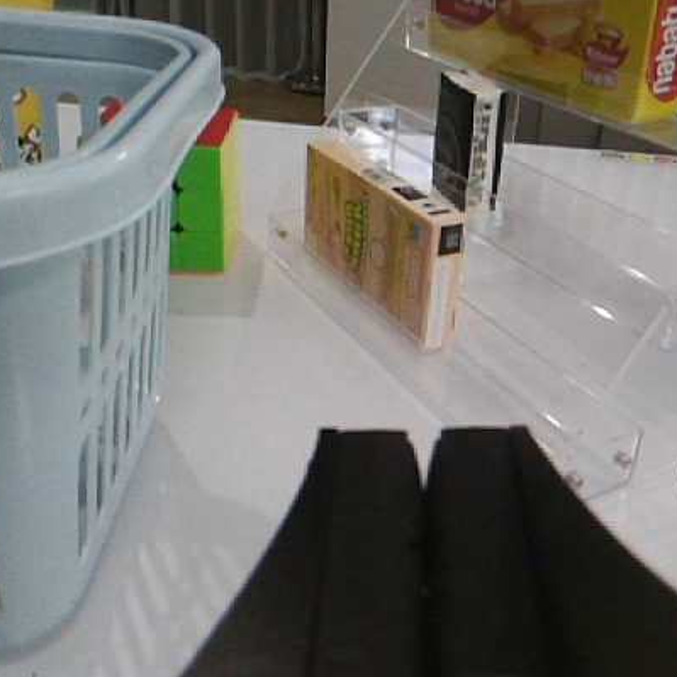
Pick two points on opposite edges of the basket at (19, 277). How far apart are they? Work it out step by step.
Real span ≈ 25.9 cm
Edges: (46, 12), (46, 632)
Span in the image = 632 − 12 = 620 px
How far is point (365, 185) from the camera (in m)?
0.512
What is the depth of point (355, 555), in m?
0.086
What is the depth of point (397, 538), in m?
0.089
